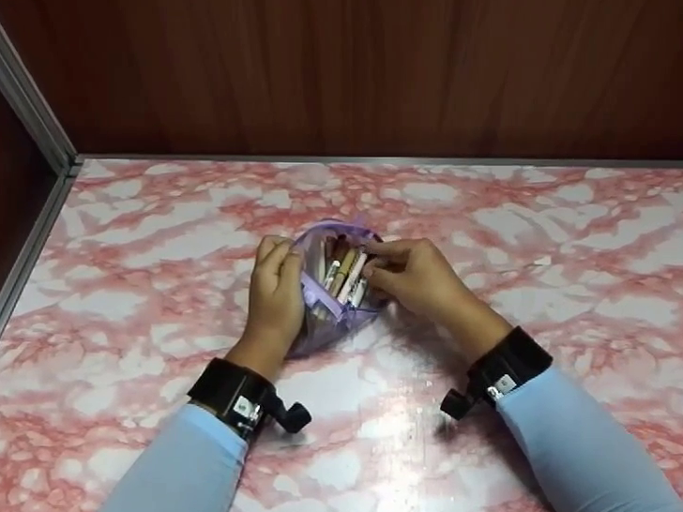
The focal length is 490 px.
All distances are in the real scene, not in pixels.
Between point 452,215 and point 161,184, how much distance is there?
0.462m

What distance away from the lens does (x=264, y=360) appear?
559 millimetres

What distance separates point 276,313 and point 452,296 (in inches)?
7.88

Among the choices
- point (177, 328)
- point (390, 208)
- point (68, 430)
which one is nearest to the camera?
point (68, 430)

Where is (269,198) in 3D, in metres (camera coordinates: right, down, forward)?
(-0.113, -0.089, 0.779)

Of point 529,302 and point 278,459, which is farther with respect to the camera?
point 529,302

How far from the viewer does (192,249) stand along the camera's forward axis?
2.361ft

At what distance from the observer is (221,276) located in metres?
0.692

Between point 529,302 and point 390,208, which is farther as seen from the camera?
point 390,208

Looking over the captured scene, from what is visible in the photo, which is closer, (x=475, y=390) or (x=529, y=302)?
(x=475, y=390)

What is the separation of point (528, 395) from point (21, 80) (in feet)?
2.665

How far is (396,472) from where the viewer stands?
531 millimetres

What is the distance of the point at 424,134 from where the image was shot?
0.824 metres

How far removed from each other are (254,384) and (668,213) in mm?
667

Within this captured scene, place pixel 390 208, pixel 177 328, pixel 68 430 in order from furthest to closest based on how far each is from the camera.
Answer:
pixel 390 208
pixel 177 328
pixel 68 430

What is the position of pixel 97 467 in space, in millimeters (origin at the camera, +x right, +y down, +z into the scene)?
(-269, 233, 542)

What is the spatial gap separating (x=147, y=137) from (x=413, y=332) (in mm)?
560

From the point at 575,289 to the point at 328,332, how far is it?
0.348m

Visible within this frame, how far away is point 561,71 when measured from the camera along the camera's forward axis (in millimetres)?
733

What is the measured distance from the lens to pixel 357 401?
22.75 inches

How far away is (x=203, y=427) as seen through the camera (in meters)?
0.491

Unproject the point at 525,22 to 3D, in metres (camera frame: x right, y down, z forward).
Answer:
(0.252, -0.318, 0.681)

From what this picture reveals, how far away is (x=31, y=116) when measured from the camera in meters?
0.781
